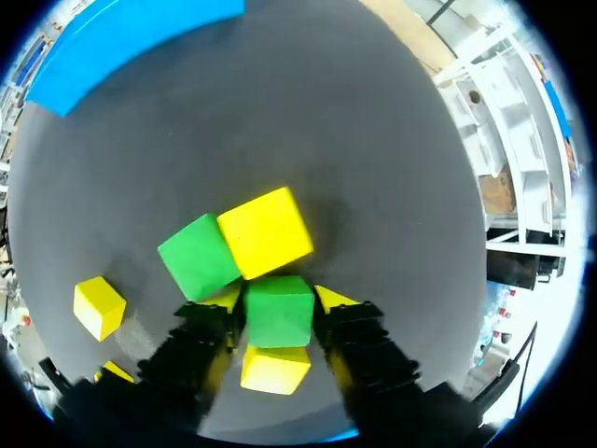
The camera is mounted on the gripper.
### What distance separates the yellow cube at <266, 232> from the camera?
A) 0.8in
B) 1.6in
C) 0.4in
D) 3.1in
D) 3.1in

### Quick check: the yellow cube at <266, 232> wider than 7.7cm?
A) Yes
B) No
B) No

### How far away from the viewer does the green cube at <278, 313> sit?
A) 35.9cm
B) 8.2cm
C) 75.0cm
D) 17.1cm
B) 8.2cm

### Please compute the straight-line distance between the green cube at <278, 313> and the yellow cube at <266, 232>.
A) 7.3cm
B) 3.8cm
B) 3.8cm

